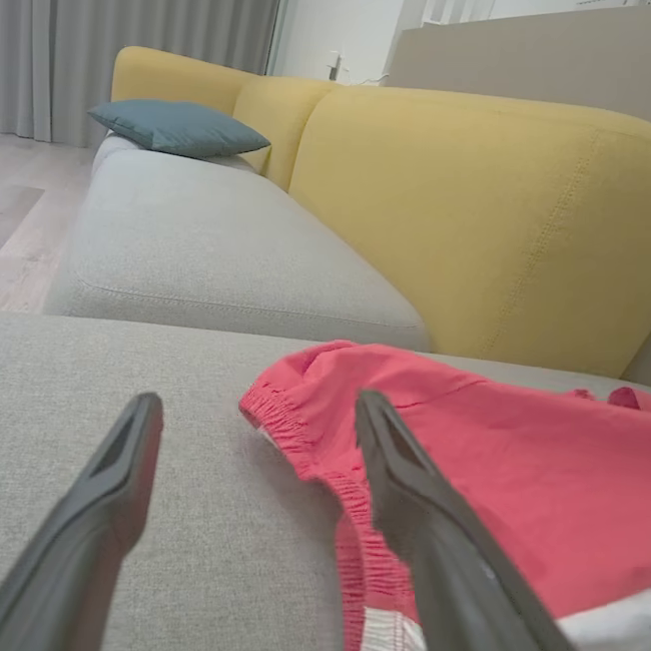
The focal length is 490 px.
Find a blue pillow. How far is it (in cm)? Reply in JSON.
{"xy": [180, 128], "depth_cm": 158.3}
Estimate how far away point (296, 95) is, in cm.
167.1
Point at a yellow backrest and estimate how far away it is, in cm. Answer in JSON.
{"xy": [523, 208], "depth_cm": 65.7}
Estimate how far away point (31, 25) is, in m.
2.986
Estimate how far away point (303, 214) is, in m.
1.174
